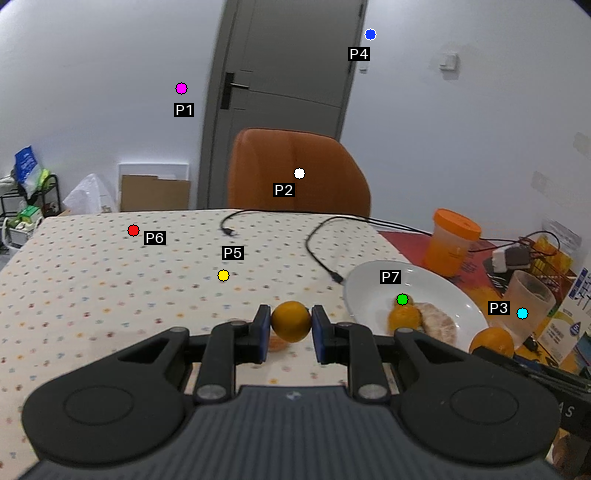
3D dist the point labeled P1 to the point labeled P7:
158.3cm
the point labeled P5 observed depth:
35.1cm
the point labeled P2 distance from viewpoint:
74.5cm
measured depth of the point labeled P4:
128.8cm
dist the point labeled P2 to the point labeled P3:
63.3cm
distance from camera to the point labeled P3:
27.4cm
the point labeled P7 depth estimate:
32.9cm
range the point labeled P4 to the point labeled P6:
173.7cm
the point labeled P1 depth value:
129.6cm
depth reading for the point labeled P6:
40.6cm
